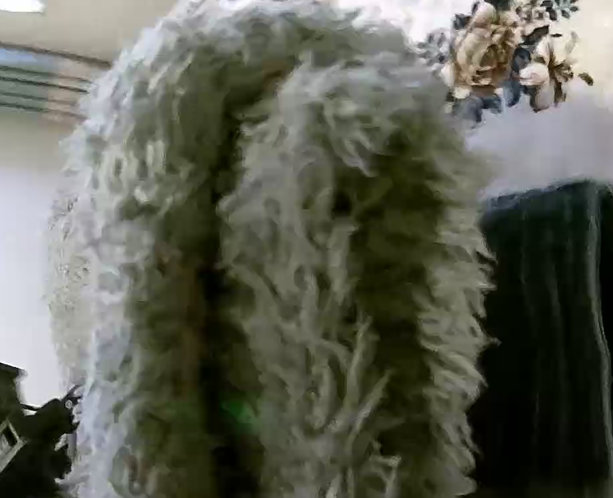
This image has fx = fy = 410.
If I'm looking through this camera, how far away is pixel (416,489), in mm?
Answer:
52 mm
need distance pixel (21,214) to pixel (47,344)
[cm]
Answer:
63.0 cm
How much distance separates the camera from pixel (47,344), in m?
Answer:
1.490 m
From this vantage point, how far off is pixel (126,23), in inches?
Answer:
51.5 in
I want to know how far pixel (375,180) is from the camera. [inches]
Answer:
2.3 in
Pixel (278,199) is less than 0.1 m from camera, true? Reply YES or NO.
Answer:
YES
